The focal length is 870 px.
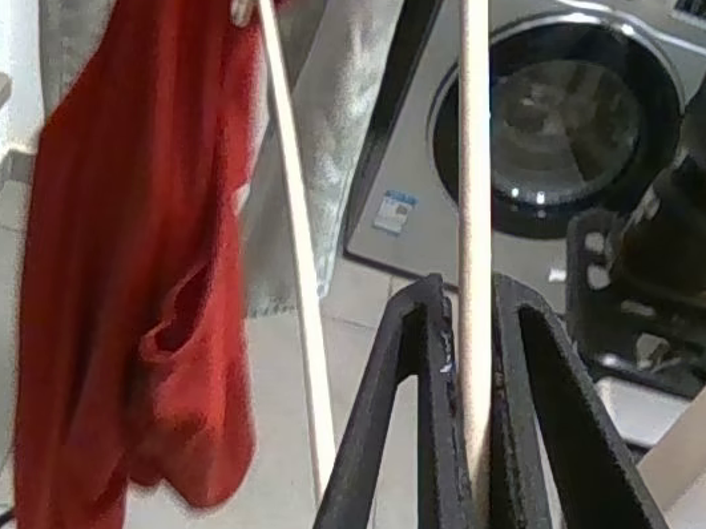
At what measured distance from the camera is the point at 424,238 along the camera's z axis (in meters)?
1.825

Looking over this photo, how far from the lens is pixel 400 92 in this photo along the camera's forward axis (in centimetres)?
165.1

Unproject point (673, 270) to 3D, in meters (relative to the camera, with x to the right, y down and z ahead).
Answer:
(0.248, 0.005, 0.665)

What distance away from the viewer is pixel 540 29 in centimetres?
152.9

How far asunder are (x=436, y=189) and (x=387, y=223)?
13.8cm

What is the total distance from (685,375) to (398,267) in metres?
1.267

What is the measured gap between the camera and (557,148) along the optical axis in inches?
70.10

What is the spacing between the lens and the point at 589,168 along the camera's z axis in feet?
5.717

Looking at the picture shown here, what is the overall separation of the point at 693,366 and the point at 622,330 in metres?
0.057

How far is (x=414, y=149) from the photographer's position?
5.630ft

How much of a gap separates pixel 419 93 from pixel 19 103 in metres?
0.758

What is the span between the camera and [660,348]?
638mm

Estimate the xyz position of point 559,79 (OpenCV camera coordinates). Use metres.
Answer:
(0.393, -0.352, 1.673)

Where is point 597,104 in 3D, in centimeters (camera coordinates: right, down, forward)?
(46.8, -30.5, 167.3)

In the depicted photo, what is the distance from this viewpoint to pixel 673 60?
1547mm

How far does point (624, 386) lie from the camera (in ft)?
1.923
